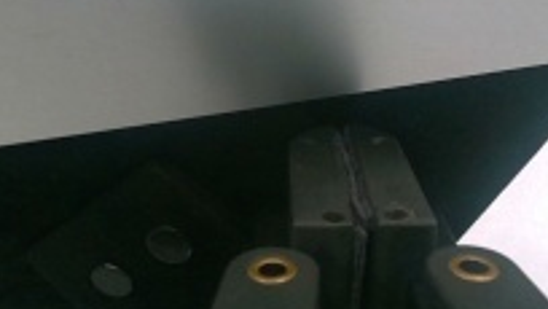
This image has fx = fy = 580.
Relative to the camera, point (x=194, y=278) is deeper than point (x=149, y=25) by 4.3 centimeters.
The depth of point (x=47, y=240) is 12.7 centimeters.
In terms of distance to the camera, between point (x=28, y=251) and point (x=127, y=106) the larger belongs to point (x=28, y=251).
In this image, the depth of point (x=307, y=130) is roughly 10.3 centimeters.
